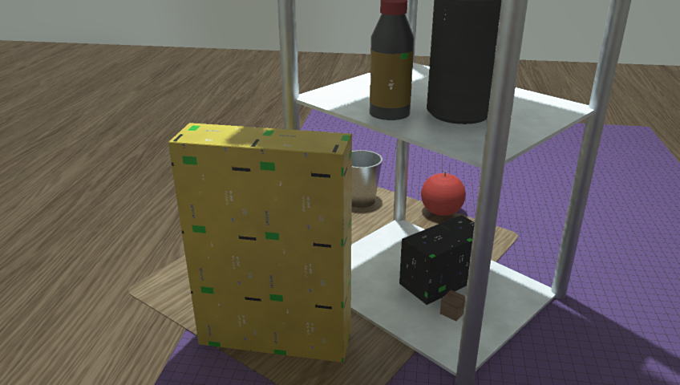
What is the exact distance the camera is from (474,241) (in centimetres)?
61.4

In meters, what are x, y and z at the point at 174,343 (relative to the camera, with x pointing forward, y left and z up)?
(2.014, 0.567, -0.517)

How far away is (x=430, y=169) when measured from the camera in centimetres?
123.9

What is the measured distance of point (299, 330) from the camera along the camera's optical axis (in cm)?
72.9

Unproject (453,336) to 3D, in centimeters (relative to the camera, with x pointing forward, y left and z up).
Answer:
(77.7, -15.0, -19.0)

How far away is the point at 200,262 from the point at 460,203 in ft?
1.664

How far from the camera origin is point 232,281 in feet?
2.333

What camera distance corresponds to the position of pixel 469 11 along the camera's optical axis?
616 millimetres

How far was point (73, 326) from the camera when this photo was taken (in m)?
2.096

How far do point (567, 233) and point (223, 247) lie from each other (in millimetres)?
463

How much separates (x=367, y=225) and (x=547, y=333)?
36.0cm

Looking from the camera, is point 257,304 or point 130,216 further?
point 130,216

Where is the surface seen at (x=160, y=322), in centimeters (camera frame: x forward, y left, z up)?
(211.0, 64.3, -46.7)

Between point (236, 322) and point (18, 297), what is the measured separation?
73.65 inches

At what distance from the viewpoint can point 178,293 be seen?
0.868 meters

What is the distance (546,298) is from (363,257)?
27.9cm

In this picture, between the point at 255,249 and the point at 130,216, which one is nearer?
the point at 255,249

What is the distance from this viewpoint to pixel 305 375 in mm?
723

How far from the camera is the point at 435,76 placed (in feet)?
2.197

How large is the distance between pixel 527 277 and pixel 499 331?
0.141 metres

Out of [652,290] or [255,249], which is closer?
[255,249]

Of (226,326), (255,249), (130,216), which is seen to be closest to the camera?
(255,249)

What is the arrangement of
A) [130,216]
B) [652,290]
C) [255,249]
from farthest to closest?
[130,216] → [652,290] → [255,249]
